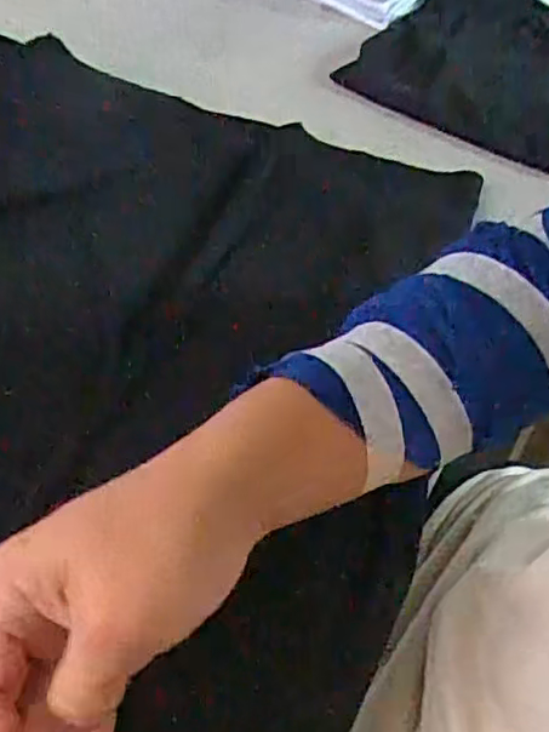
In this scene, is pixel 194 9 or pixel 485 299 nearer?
pixel 485 299

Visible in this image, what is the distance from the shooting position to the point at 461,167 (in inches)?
22.82

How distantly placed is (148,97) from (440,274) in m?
0.346

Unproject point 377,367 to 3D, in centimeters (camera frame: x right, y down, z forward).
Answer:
(4.3, 0.1, 30.9)

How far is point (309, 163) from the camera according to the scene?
572 millimetres

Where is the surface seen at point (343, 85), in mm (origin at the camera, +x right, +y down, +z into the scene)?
(60, -245, 644)

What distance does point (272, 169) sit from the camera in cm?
56.5

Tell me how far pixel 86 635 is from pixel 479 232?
0.810ft

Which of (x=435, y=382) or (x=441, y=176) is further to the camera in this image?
(x=441, y=176)

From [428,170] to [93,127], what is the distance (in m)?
0.256

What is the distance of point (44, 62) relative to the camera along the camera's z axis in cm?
55.9

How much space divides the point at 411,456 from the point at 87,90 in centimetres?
39.7

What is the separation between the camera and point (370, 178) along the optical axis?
0.566 metres

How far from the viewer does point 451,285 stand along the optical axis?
1.106 feet

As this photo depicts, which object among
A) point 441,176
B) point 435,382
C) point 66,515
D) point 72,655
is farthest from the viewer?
point 441,176

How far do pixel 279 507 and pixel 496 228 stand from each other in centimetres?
16.8

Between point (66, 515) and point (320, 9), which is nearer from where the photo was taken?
point (66, 515)

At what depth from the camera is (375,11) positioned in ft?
2.329

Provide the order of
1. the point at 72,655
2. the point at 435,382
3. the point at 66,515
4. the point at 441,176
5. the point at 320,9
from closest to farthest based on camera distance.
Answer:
1. the point at 72,655
2. the point at 66,515
3. the point at 435,382
4. the point at 441,176
5. the point at 320,9

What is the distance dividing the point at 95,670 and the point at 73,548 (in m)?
0.039

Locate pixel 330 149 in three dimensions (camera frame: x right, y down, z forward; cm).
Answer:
(4.4, -17.2, 58.6)

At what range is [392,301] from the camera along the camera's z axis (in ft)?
1.124
